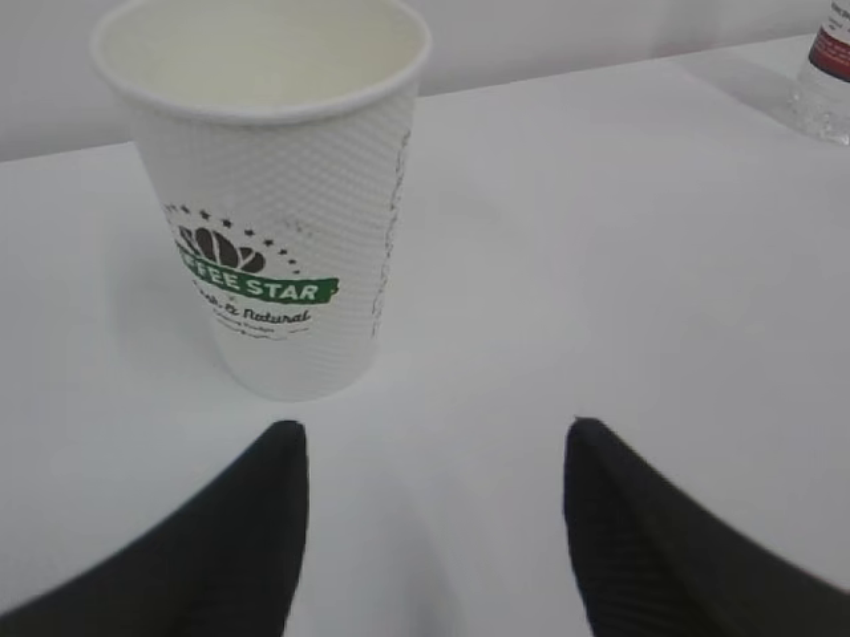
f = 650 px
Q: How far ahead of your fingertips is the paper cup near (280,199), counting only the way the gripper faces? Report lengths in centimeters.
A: Around 5.4 cm forward.
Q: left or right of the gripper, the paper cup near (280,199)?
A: Left, that's it.
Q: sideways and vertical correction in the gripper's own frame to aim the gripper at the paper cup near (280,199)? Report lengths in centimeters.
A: Shift 3.7 cm left and 3.8 cm up.
